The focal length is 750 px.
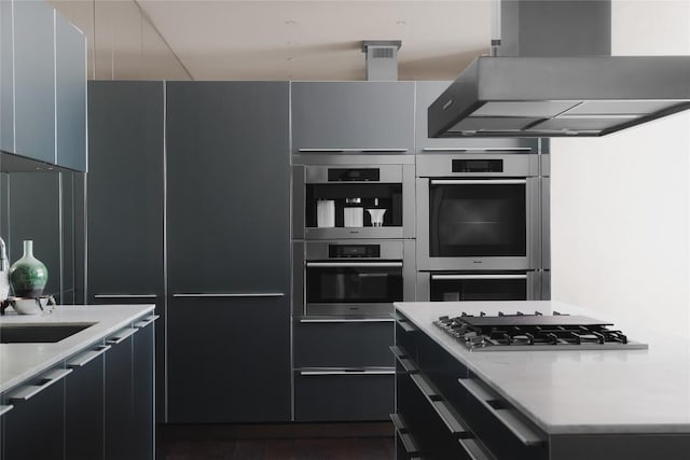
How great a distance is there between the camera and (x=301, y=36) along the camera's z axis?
549 centimetres

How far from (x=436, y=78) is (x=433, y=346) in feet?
15.3

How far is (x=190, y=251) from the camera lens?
4.60 metres

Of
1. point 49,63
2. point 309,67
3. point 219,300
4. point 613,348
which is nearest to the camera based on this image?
point 613,348

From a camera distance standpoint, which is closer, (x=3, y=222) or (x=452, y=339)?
(x=452, y=339)

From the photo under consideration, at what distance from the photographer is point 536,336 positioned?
2.45 metres

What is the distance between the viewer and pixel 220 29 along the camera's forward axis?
536cm

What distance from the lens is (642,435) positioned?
1440 mm

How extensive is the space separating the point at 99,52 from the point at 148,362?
200 centimetres

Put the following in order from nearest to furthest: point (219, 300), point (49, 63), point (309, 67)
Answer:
point (49, 63)
point (219, 300)
point (309, 67)

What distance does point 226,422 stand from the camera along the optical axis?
4629mm

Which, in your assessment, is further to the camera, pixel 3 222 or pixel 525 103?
pixel 3 222

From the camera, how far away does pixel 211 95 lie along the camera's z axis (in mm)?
4629

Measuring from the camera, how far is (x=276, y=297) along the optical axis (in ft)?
15.2

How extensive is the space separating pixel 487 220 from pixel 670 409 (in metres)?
3.22

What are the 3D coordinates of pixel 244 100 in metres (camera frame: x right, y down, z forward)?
(-0.62, -0.80, 4.64)

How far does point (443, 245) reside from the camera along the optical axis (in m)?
4.70

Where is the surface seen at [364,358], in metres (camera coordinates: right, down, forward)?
(0.12, 0.79, 4.65)

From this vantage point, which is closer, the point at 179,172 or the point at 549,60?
the point at 549,60

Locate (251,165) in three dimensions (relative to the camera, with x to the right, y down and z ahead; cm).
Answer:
(-58, -40, 464)

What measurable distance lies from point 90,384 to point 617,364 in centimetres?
171

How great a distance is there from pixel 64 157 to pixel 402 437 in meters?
1.91

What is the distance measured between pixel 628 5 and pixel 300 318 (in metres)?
2.95
